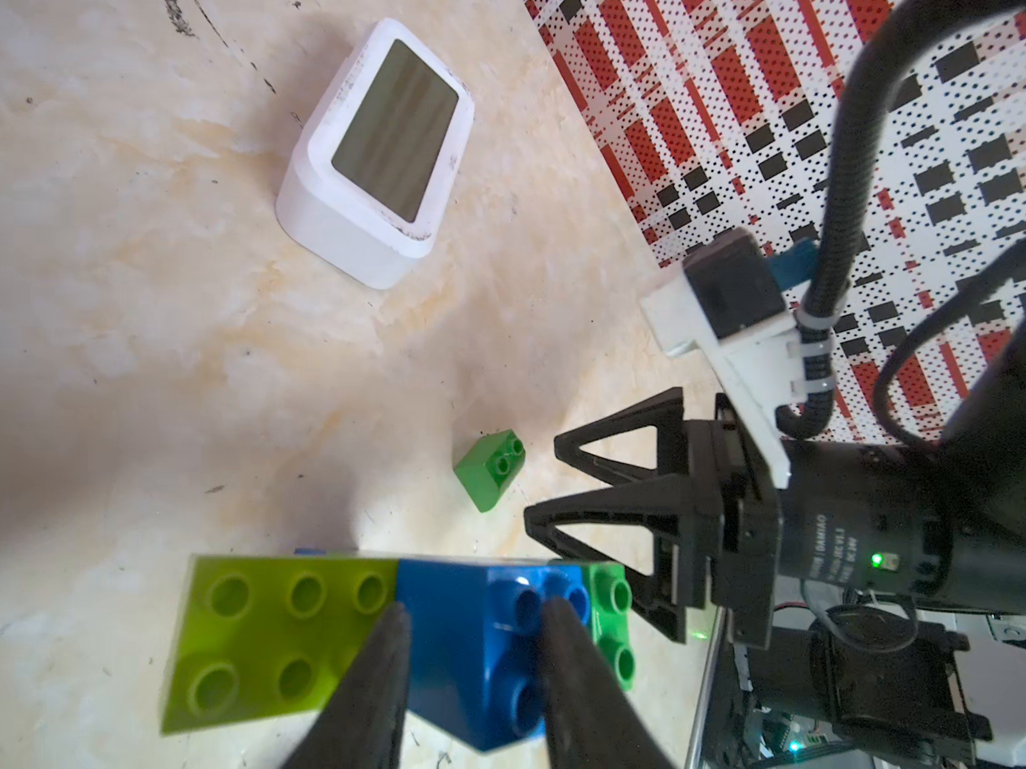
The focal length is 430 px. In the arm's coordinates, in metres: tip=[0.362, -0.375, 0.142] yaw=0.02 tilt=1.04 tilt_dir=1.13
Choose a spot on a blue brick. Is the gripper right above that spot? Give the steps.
Blue brick: pixel (472, 604)
Going straight down, the gripper lands at: (471, 624)
Offset right in the image ≈ -0.003 m
Offset up in the image ≈ 0.004 m
Image right, in the arm's axes = (cos(yaw), sin(yaw)) = (cos(0.02), sin(0.02)) = (1.000, 0.020)
Image up, in the arm's axes = (-sin(yaw), cos(yaw)) = (-0.020, 1.000)
Move = offset right · image right + offset up · image up = -0.003 · (1.000, 0.020) + 0.004 · (-0.020, 1.000) = (-0.003, 0.004) m
Target = tip + move = (0.362, -0.375) + (-0.003, 0.004) = (0.359, -0.371) m
Distance to move = √((-0.003)² + 0.004²) = 0.005 m
Lined up (within 0.02 m)? 0.005 < 0.02, so yes
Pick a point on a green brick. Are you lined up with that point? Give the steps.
Green brick: pixel (279, 618)
Going straight down, the gripper lands at: (471, 624)
Offset right in the image ≈ -0.034 m
Offset up in the image ≈ 0.002 m
Image right, in the arm's axes = (cos(yaw), sin(yaw)) = (cos(0.02), sin(0.02)) = (1.000, 0.020)
Image up, in the arm's axes = (-sin(yaw), cos(yaw)) = (-0.020, 1.000)
Move = offset right · image right + offset up · image up = -0.034 · (1.000, 0.020) + 0.002 · (-0.020, 1.000) = (-0.034, 0.001) m
Target = tip + move = (0.362, -0.375) + (-0.034, 0.001) = (0.328, -0.374) m
Distance to move = √((-0.034)² + 0.001²) = 0.034 m
Lined up (within 0.02 m)? 0.034 ≥ 0.02, so no
